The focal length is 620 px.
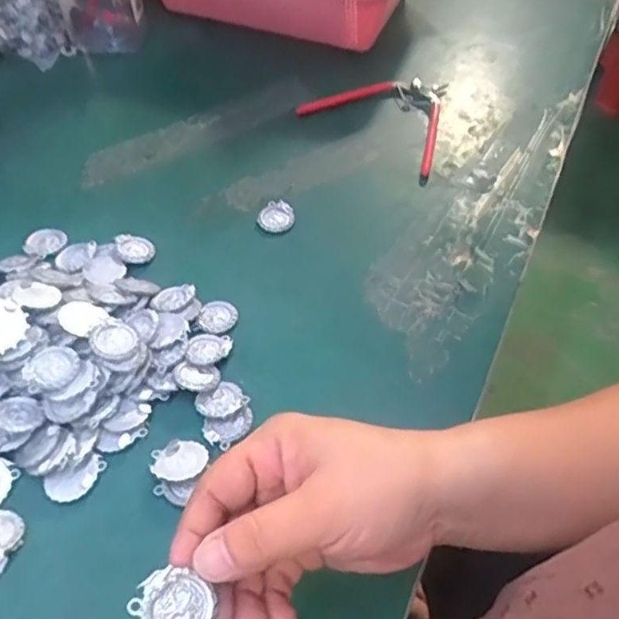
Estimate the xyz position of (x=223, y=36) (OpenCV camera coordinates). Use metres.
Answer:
(-0.090, -0.288, 0.644)

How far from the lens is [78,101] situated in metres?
0.587

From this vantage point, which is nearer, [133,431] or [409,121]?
[133,431]

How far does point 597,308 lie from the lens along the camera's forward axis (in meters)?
1.394

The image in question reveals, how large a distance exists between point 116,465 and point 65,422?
3.8 centimetres

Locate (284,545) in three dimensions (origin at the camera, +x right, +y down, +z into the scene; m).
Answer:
(-0.009, 0.089, 0.239)

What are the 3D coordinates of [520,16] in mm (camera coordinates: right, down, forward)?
(249, -347, 706)

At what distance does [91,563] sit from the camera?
32.6cm

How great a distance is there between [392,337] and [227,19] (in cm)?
42.2

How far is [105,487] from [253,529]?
14.2cm

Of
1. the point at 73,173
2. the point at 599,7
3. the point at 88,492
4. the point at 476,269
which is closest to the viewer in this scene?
the point at 88,492

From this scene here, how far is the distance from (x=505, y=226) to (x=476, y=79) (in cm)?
20.0

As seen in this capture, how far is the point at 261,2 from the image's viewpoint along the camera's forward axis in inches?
23.82

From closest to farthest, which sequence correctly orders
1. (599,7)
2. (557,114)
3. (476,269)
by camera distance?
(476,269)
(557,114)
(599,7)

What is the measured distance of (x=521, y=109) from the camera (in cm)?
58.4

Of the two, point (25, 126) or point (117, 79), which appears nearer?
point (25, 126)

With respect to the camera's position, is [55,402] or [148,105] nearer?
[55,402]

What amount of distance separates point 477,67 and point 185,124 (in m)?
0.300

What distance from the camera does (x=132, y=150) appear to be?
530 mm

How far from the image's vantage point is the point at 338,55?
63.3 cm

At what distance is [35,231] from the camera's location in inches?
18.56

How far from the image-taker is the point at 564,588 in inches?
8.89

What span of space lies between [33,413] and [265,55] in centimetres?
42.5
